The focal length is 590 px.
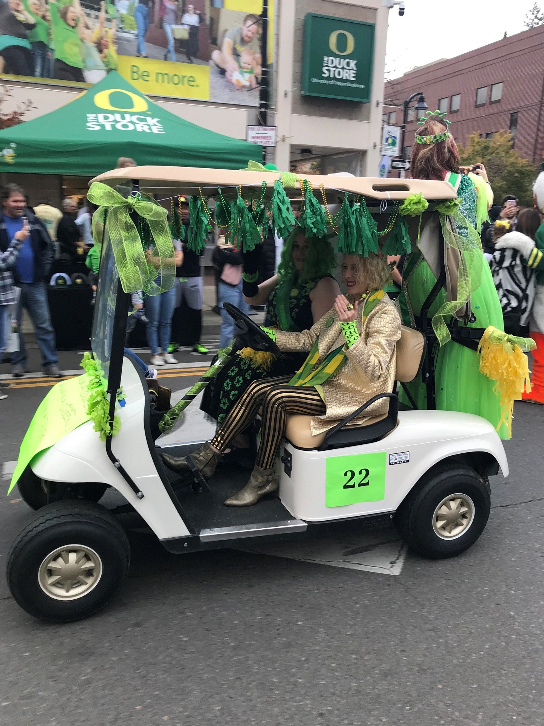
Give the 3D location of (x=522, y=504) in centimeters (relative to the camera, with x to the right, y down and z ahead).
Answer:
(160, 90, 374)

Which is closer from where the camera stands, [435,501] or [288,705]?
[288,705]

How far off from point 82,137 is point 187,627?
679 centimetres

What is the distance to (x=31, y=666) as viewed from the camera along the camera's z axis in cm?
226

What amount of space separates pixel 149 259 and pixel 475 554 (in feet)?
7.48

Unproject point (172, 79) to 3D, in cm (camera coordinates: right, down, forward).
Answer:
(-207, -588, 1219)

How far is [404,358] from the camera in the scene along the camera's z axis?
3031 mm

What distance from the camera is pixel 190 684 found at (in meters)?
2.20

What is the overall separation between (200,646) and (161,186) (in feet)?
6.40

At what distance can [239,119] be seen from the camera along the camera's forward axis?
12977mm

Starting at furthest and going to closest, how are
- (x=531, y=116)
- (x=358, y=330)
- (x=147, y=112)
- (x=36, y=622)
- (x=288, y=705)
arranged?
(x=531, y=116)
(x=147, y=112)
(x=358, y=330)
(x=36, y=622)
(x=288, y=705)

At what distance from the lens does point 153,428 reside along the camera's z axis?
328cm

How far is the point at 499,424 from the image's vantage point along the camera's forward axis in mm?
3207

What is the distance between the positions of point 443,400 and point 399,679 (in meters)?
1.53

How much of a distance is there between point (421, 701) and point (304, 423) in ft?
4.10

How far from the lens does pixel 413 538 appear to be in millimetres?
2980

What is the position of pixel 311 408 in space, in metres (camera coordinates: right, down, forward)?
(0.20, 0.23, 2.97)

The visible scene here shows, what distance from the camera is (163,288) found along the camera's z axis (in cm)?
238

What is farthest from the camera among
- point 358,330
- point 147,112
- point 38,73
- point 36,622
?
point 38,73

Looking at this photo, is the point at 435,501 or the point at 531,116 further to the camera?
the point at 531,116

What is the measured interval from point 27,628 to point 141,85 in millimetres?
11735

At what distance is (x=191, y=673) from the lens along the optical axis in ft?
7.39

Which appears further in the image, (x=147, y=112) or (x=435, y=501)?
(x=147, y=112)
